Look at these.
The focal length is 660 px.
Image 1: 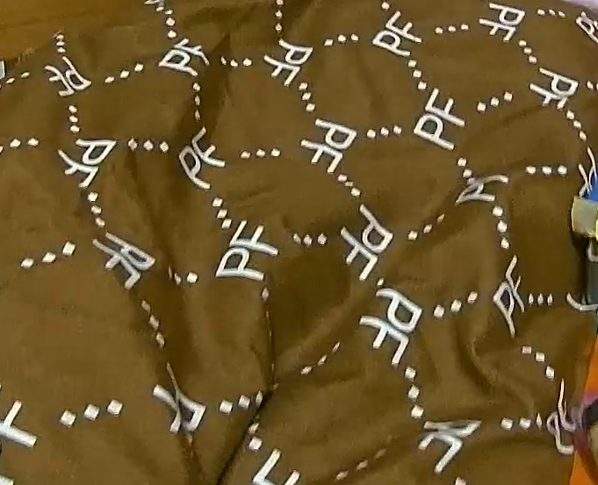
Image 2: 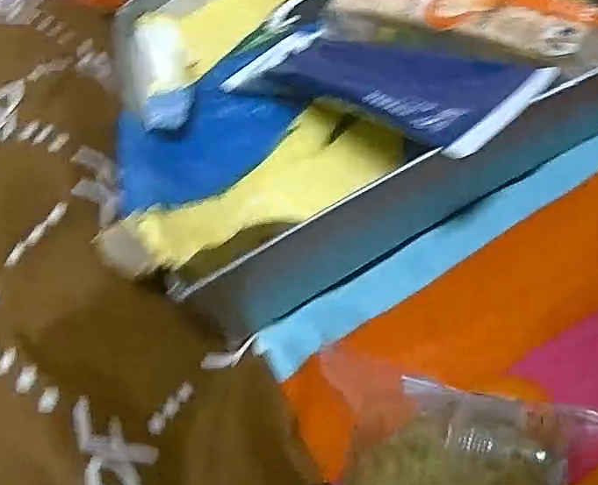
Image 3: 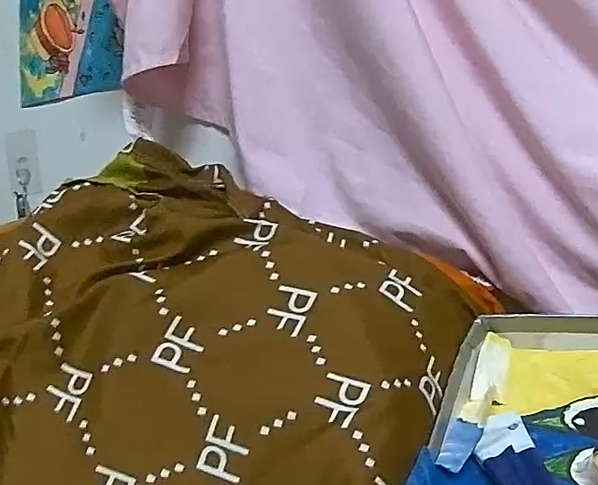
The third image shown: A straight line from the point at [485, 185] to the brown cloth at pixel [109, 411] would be 0.330 m long.
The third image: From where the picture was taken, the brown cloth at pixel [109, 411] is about 0.372 m away.
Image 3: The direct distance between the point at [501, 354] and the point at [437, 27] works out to 0.277 m.
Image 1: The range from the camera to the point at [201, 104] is 0.372 m.
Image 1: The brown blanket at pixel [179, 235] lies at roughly 0.327 m from the camera.
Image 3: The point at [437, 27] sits 0.528 m from the camera.
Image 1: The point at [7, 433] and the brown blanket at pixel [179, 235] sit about 0.144 m from each other.
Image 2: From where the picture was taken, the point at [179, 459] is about 0.186 m away.
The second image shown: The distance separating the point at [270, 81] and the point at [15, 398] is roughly 0.183 m.
